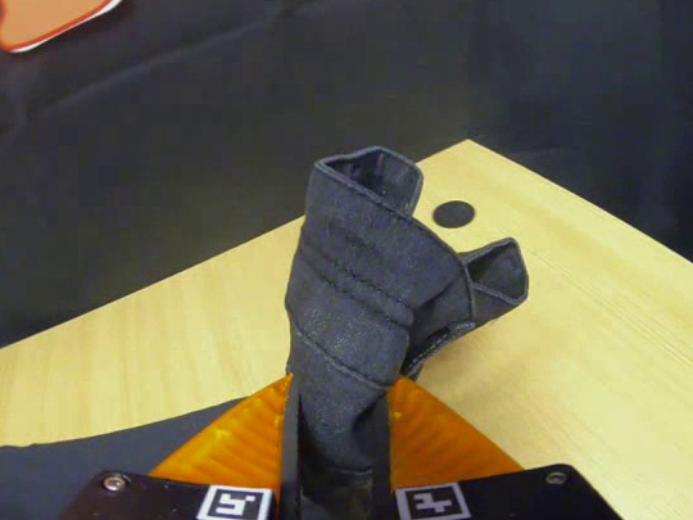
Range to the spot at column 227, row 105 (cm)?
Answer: 39.0cm
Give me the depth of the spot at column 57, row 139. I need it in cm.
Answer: 33.3cm
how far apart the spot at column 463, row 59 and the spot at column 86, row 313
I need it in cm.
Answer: 62.8cm
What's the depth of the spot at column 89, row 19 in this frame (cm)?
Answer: 26.1cm
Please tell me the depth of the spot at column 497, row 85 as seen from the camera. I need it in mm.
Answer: 508mm
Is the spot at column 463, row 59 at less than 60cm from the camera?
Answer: yes
